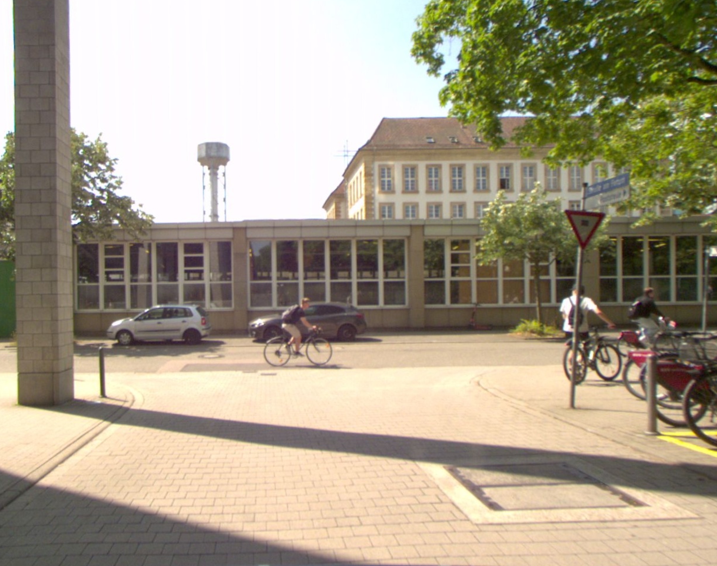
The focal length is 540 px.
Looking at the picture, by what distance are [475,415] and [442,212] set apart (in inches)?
2311

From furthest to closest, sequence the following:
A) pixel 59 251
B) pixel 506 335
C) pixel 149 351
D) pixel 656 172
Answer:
pixel 506 335
pixel 149 351
pixel 656 172
pixel 59 251

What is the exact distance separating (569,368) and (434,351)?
25.4 ft

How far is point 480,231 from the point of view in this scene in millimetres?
24483

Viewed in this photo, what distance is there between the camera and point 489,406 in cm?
891

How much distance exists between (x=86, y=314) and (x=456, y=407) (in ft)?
61.5

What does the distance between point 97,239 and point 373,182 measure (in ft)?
149

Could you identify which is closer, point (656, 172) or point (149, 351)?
point (656, 172)

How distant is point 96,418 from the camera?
7.32 m

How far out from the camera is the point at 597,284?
25.3 m

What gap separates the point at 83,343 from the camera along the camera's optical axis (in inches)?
762

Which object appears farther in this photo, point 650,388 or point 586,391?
point 586,391

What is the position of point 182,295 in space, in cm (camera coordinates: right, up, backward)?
(-779, -53, -2267)

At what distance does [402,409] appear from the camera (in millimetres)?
8512

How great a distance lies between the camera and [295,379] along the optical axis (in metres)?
12.3

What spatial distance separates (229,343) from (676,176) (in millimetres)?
14229

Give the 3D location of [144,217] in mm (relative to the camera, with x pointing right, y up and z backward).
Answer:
(-8455, 2616, -20121)

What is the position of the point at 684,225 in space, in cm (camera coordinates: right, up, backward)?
(1377, 243, -2607)

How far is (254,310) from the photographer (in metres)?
23.2

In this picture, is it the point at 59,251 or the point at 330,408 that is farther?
the point at 330,408

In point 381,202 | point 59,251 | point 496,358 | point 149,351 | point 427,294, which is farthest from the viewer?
point 381,202

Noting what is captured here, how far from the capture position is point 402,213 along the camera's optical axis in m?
64.6

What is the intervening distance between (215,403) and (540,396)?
558cm
